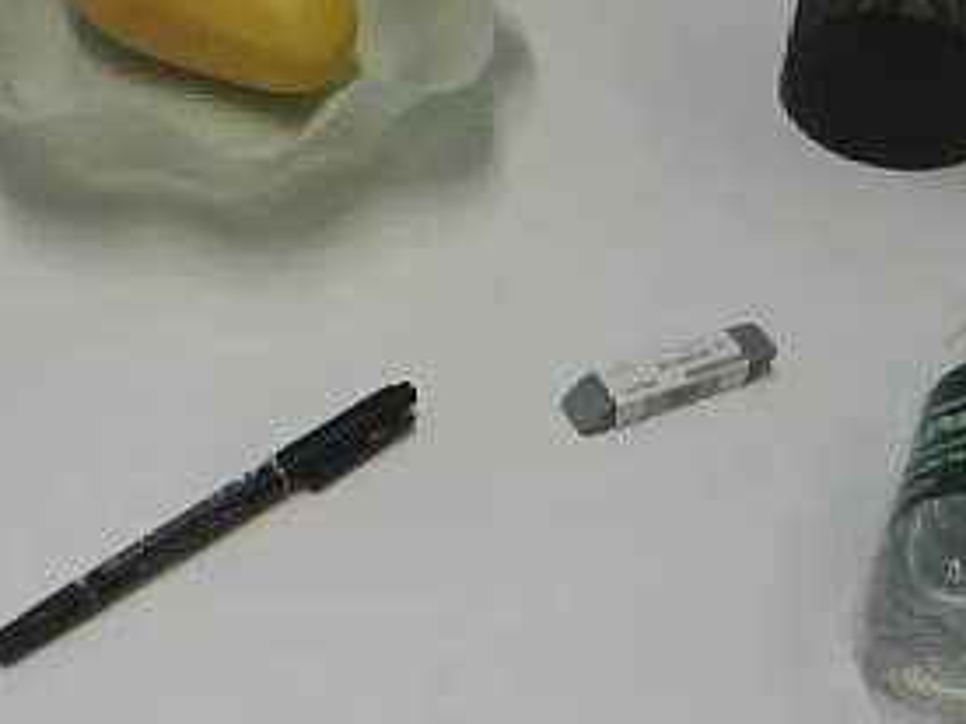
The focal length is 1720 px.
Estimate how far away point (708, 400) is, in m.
0.51
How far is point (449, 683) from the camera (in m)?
0.44
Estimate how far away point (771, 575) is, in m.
0.47
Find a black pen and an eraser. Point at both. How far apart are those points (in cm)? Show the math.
Black pen: at (372, 421), depth ≈ 48.9 cm
Eraser: at (614, 396), depth ≈ 49.6 cm
Gap in the image plane ≈ 7.0 cm
Depth gap = 49.6 − 48.9 = 0.7 cm
Straight-line distance = √(gap in the image plane² + depth gap²) = √(7.0² + 0.7²) = 7.0 cm
